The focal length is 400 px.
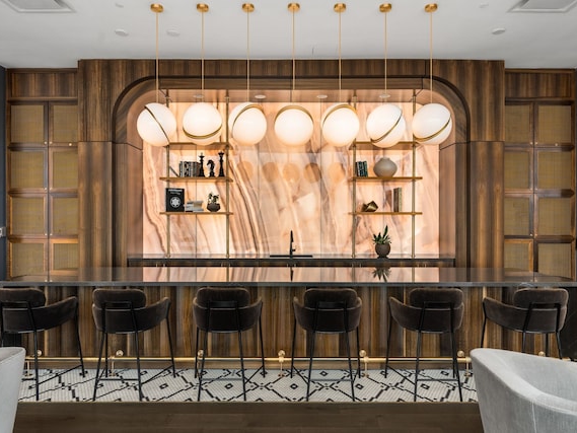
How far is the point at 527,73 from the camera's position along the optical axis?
487cm

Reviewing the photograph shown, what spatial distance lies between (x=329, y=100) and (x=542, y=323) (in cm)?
354

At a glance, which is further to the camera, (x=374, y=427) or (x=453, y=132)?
(x=453, y=132)

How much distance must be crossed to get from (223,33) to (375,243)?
120 inches

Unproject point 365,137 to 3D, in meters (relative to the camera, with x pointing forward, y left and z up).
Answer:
(5.23, -1.02, 1.05)

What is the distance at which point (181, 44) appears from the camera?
420 centimetres

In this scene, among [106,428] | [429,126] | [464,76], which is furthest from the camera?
[464,76]

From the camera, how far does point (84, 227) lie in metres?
4.60

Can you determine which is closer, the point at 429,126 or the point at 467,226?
the point at 429,126

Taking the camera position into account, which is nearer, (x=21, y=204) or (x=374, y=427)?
(x=374, y=427)

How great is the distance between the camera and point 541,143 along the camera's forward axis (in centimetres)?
494

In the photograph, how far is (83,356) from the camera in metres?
3.25

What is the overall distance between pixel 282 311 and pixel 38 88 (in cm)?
429

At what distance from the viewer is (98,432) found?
2.06 meters

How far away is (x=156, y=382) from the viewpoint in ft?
10.0

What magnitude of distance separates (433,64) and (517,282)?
9.11ft

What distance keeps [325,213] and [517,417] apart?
4172 millimetres

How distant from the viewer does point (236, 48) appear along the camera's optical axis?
4.29 m

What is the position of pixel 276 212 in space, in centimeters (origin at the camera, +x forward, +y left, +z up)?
(535, 16, 5)

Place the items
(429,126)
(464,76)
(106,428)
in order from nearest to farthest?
(106,428)
(429,126)
(464,76)

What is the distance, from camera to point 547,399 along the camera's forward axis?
1167 mm

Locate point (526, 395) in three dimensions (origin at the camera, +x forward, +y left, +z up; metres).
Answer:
(1.19, -0.72, -0.54)

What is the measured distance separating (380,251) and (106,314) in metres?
3.08
